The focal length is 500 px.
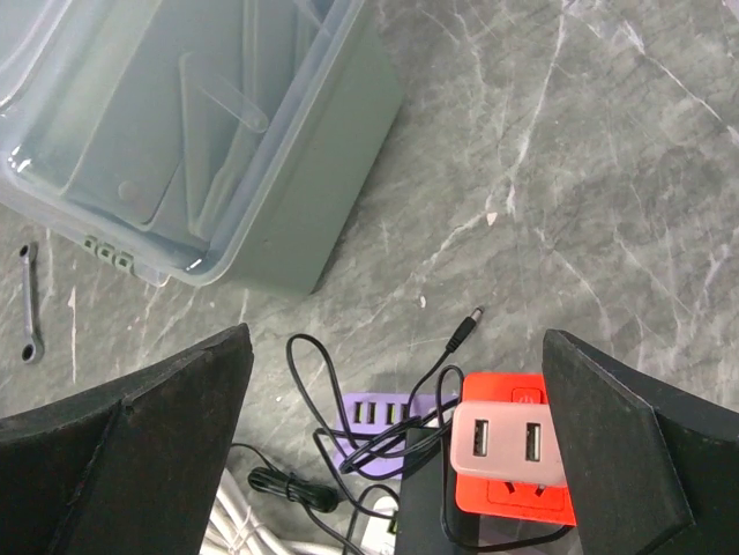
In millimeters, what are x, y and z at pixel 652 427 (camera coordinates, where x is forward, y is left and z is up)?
(76, -45, -24)

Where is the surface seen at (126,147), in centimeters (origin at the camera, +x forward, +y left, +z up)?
(23.3, 10.8, 5.8)

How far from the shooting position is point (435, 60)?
1.310ft

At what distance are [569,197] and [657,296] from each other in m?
0.08

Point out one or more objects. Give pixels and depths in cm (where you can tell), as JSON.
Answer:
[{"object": "black adapter", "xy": [423, 503], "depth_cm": 23.3}, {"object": "red socket block", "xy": [519, 491], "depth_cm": 19.8}, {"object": "purple USB hub", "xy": [374, 419], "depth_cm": 30.8}, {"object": "thin black cable", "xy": [335, 384]}]

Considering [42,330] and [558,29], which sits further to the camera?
[42,330]

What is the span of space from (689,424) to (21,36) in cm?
30.0

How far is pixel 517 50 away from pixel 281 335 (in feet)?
0.92

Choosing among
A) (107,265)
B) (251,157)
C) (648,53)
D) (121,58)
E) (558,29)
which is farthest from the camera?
(107,265)

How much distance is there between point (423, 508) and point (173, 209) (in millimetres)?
190

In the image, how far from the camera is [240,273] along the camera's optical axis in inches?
11.70

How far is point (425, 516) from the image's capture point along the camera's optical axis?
231 millimetres

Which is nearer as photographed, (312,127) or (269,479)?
(312,127)

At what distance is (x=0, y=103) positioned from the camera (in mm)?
233

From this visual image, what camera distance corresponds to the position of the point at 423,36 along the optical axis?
0.41 meters

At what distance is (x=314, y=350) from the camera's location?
0.37m

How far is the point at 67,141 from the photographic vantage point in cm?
21.7

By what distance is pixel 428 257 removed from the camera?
1.158 feet
